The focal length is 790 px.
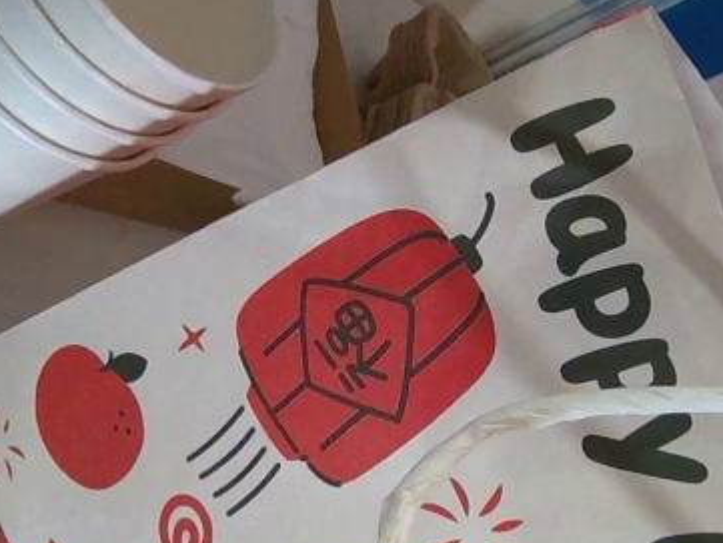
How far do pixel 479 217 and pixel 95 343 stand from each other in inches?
4.17

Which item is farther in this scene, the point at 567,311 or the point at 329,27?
the point at 329,27

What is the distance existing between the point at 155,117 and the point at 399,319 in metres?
0.104

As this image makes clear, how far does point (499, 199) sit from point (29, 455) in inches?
5.69

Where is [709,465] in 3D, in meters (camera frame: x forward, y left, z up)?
(0.121, -0.055, -0.030)

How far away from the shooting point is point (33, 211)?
13.51 inches

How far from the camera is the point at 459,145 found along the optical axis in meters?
0.157

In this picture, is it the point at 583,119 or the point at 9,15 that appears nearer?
the point at 583,119

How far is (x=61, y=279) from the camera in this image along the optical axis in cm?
34.3

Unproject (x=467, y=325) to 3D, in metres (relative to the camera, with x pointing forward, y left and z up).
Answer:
(0.146, -0.020, -0.010)

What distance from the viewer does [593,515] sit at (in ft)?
0.425

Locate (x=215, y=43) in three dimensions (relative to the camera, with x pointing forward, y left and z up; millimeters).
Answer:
(217, 40, 62)

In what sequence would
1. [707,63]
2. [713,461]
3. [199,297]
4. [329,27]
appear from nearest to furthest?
[713,461]
[199,297]
[329,27]
[707,63]

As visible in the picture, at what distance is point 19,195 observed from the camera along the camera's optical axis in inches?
9.91

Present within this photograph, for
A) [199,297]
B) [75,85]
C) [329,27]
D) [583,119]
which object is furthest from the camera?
[329,27]

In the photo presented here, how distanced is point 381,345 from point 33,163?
13.1cm

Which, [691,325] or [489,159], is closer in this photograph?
[691,325]

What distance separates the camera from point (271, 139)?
0.460 metres

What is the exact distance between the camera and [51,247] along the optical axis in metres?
0.344

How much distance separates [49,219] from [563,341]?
276 mm

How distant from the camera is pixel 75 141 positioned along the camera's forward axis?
22.1 cm

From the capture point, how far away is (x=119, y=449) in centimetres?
19.0
